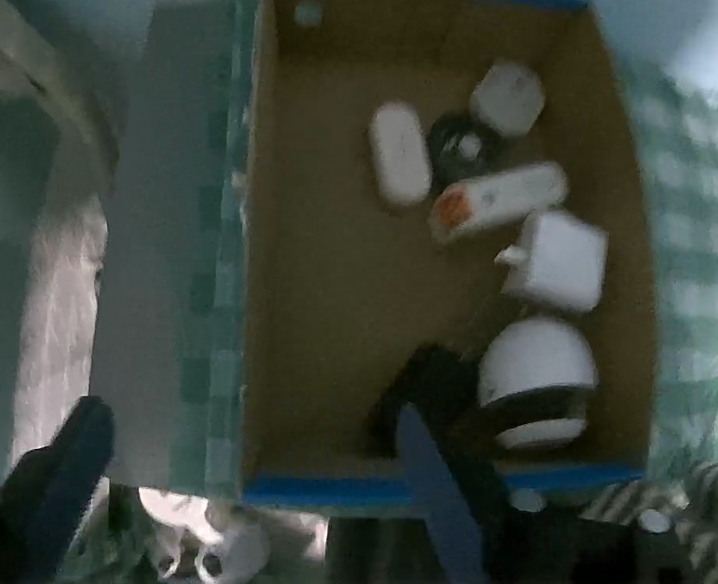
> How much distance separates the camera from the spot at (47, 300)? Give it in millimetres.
That's 603 millimetres.
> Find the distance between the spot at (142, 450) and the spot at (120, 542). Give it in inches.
I get 26.2 inches.
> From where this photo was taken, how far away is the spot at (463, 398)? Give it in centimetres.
28.4 centimetres.
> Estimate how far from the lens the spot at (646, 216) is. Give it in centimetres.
Approximately 24.7 centimetres.
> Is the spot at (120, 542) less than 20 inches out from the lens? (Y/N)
N
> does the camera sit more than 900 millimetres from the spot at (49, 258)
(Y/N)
N
